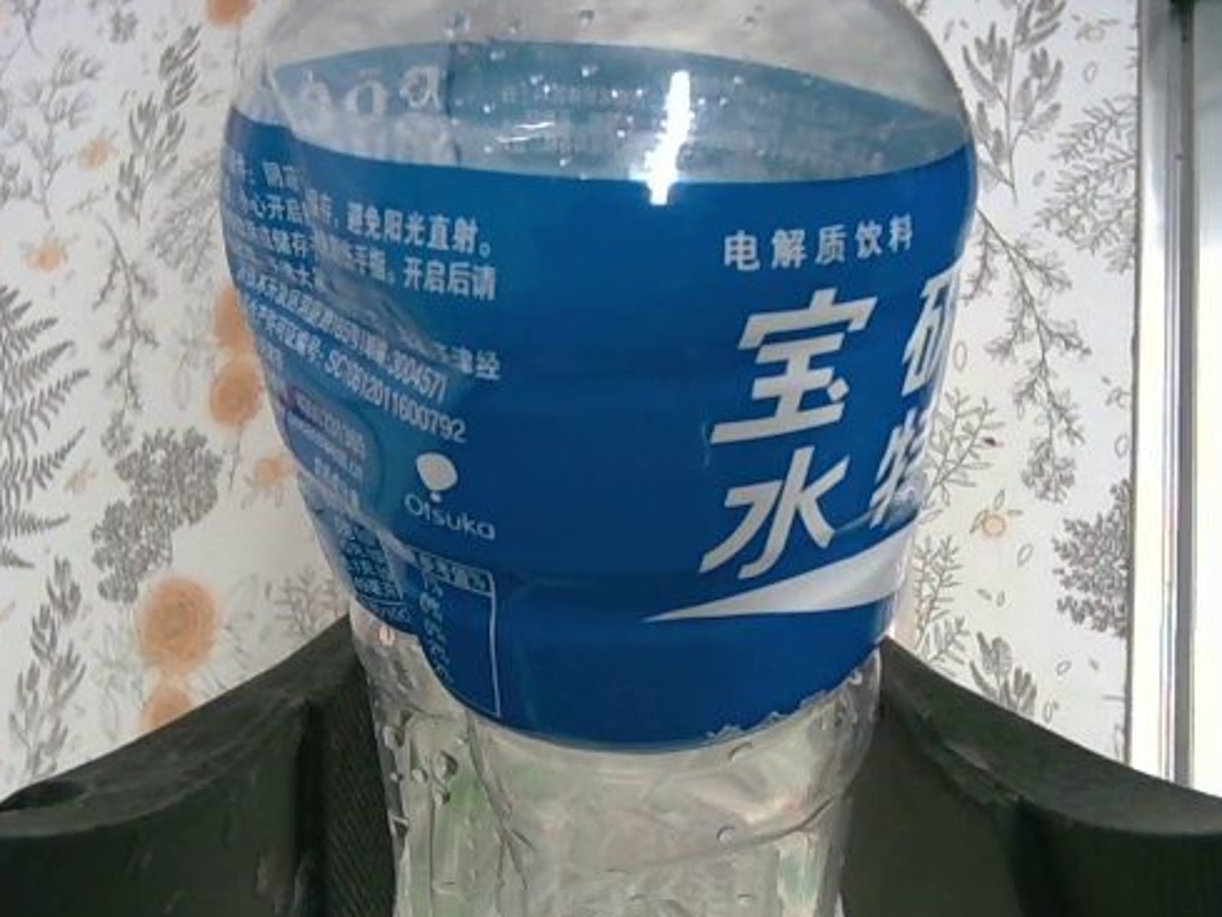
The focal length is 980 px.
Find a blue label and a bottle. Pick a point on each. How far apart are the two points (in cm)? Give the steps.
Blue label: pixel (606, 401), depth: about 6.3 cm
Bottle: pixel (601, 171), depth: about 5.9 cm
Difference in the image plane: about 1.4 cm
Depth difference = 6.3 - 5.9 = 0.4 cm
Distance = sqrt(difference in the image plane^2 + depth difference^2) = sqrt(1.4^2 + 0.4^2) = 1.5 cm
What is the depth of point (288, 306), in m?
0.073
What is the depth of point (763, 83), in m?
0.066
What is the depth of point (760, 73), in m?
0.067
